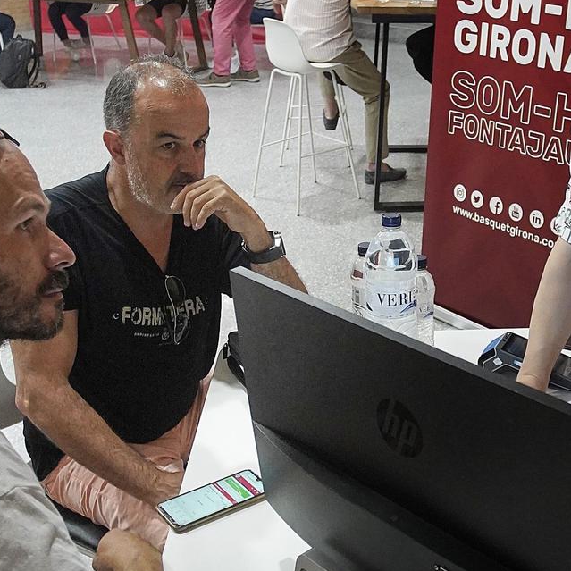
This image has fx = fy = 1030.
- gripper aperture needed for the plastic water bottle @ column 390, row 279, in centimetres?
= 9.0
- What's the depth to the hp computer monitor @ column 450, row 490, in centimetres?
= 92.2
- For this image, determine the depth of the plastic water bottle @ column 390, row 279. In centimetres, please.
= 182.7
